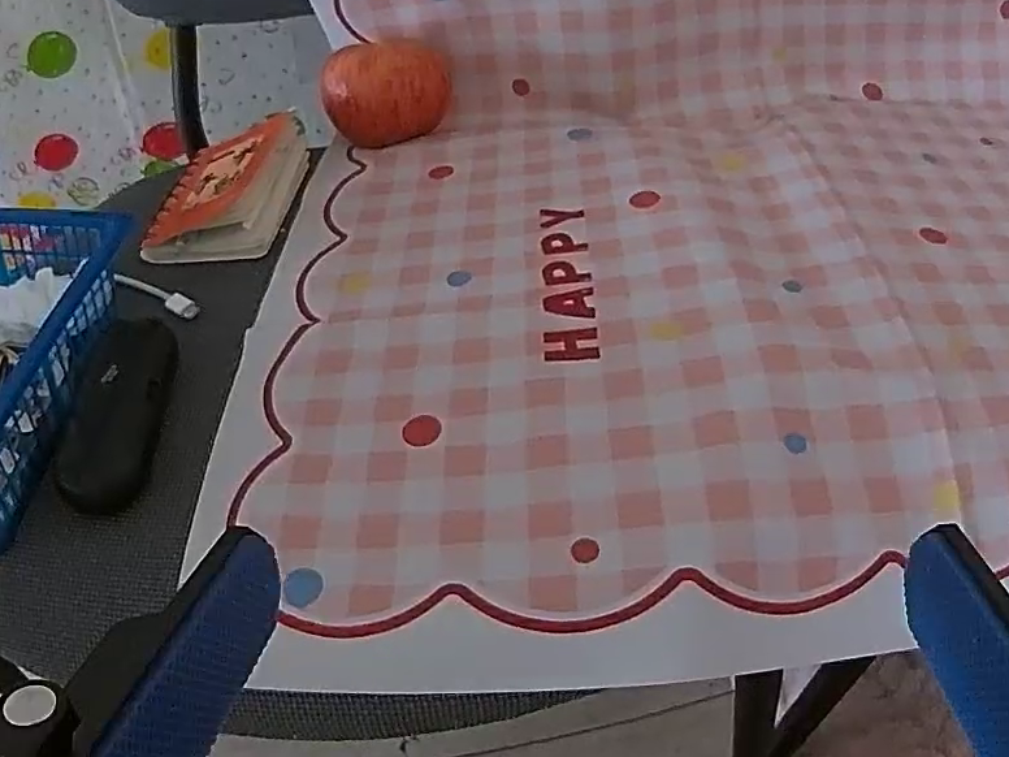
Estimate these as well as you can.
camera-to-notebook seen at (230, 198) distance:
39.4 centimetres
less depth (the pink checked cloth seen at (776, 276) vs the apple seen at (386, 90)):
the pink checked cloth
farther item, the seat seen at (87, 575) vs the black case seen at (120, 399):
the black case
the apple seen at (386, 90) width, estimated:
8.3 centimetres
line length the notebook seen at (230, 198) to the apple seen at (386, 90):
12.0 centimetres
